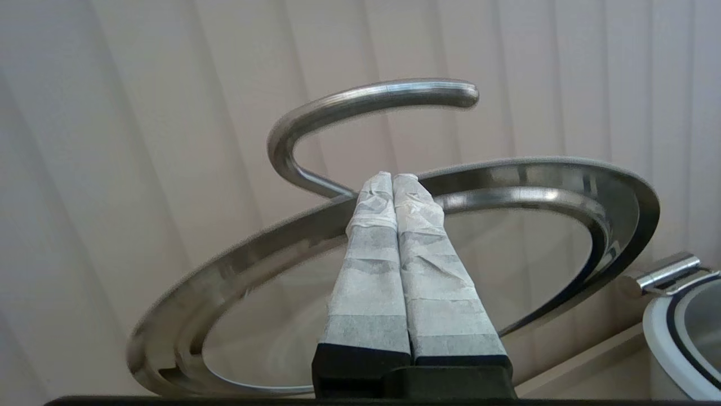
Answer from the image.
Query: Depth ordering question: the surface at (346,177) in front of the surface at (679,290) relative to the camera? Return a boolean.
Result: true
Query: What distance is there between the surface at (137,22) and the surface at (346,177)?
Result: 0.202 m
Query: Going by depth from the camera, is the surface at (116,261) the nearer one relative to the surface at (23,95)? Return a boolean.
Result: false
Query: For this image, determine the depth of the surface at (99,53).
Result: 0.264 m
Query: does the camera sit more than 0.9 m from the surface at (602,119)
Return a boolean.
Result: false
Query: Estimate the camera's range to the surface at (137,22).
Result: 0.266 m
